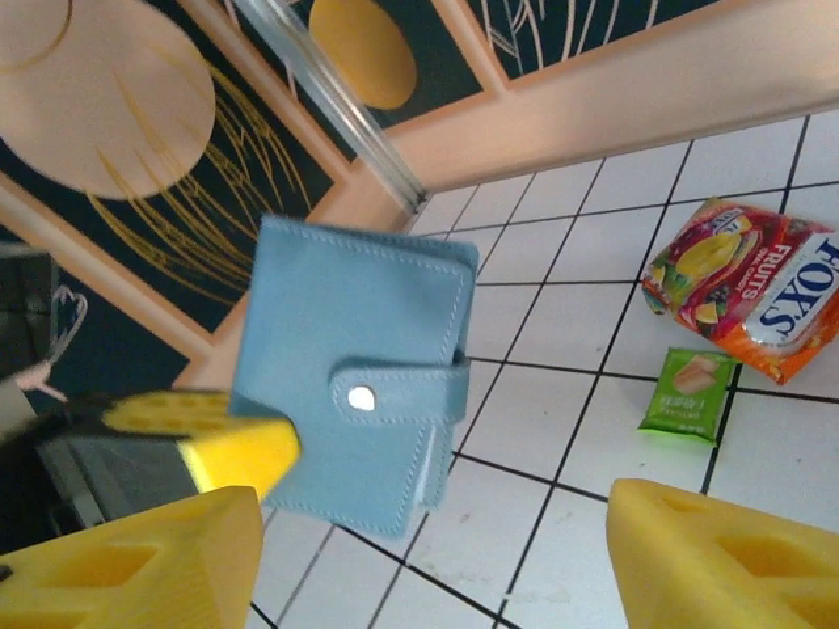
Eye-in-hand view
<question>Looking at the image, is the green packet at (688, 391) situated on the gripper's left or right? Tell me briefly.</question>
<answer>Looks like right.</answer>
<question>How far must the end effector move forward until its tips are level with the green packet at (688, 391)? Give it in centimeters. No need to be exact. Tell me briefly.</question>
<answer>That'd be 23 cm.</answer>
